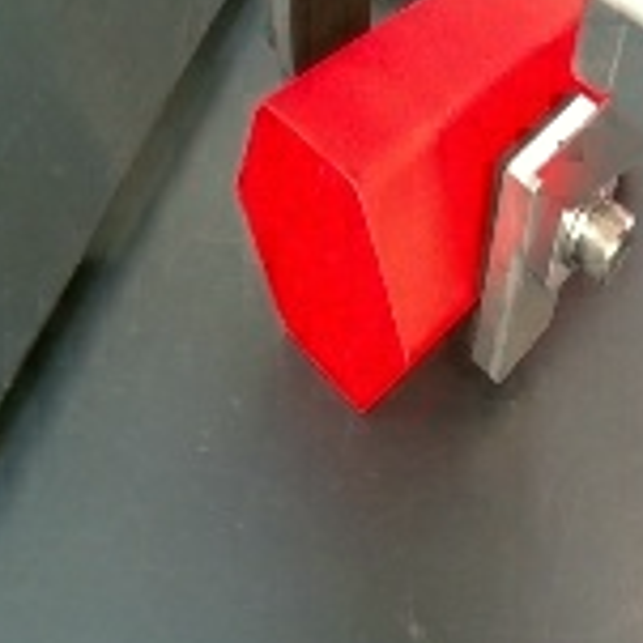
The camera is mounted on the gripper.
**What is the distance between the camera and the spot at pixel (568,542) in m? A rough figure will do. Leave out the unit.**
0.12

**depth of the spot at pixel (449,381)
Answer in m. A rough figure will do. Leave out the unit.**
0.14

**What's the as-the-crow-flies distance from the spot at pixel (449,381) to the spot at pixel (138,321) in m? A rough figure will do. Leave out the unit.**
0.07

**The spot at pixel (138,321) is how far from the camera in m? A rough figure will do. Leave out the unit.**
0.16

